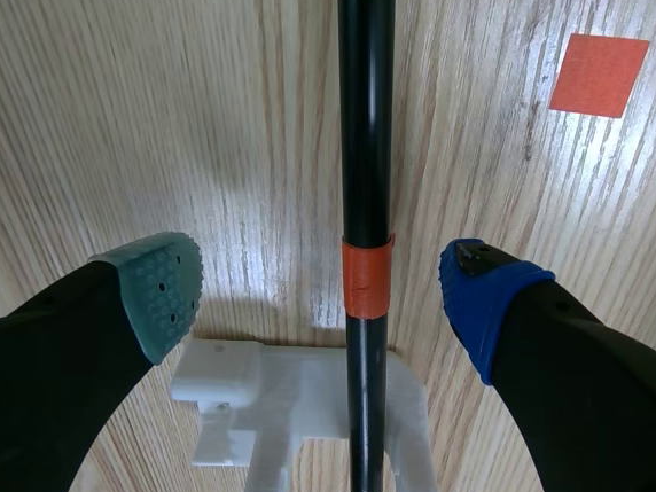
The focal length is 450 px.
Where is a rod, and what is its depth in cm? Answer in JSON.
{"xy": [366, 139], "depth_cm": 9.7}
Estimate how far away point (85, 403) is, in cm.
9.0
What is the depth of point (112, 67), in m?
0.111
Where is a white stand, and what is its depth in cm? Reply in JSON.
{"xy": [310, 427], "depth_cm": 15.0}
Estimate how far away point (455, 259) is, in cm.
11.5
